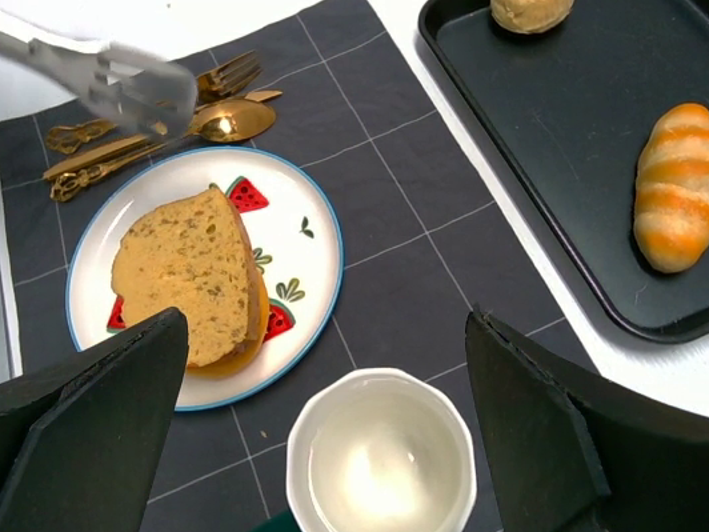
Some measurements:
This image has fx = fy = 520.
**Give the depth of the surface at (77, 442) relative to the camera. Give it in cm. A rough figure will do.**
9cm

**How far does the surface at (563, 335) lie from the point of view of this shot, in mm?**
343mm

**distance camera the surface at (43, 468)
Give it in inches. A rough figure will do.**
3in

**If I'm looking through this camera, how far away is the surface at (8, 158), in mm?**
462mm

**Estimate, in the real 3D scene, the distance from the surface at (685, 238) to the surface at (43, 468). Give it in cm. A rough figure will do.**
37cm

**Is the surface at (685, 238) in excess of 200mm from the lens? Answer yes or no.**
yes

